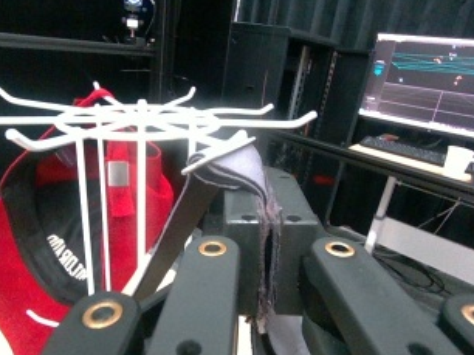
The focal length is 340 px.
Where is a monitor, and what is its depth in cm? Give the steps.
Pixel: (460, 87)
Opposite edges: (449, 133), (464, 38)
Apparent span = √((464 − 449)² + (133 − 38)²) = 96 px
Actual span ≈ 34.7 cm
Distance = focal length × actual span / apparent span = 340 × 34.7 / 96 = 122.9 cm
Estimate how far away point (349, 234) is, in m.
2.102
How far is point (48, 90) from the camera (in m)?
1.257
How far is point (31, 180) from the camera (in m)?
0.361
